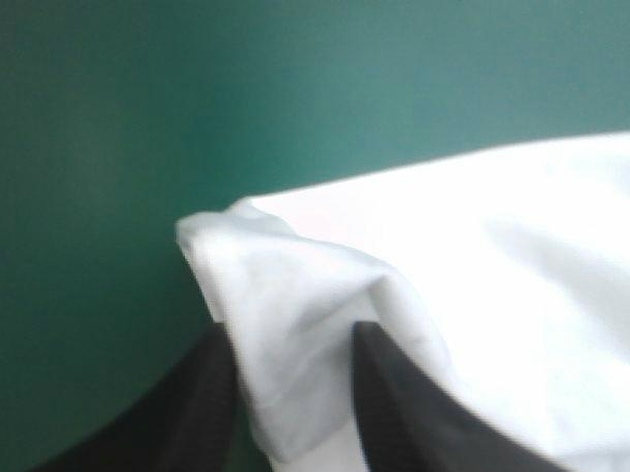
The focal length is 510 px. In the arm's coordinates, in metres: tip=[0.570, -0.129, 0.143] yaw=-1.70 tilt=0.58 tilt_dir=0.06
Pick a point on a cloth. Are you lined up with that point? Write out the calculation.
Cloth: at (488, 253)
Where the gripper would land: (320, 348)
Gap right in the picture ≈ 0.057 m
Gap up in the picture ≈ 0.029 m
Picture right, in the arm's axes = (cos(yaw), sin(yaw)) = (cos(-1.70), sin(-1.70)) = (-0.129, -0.992)
Picture up, in the arm's axes = (-sin(yaw), cos(yaw)) = (0.992, -0.129)
Move = gap right · picture right + gap up · picture up = 0.057 · (-0.129, -0.992) + 0.029 · (0.992, -0.129) = (0.021, -0.060) m
Goal = tip + move = (0.570, -0.129) + (0.021, -0.060) = (0.591, -0.189) m
Distance to move = √(0.021² + (-0.060)²) = 0.064 m
Lined up (within 0.02 m)? 0.064 ≥ 0.02, so no
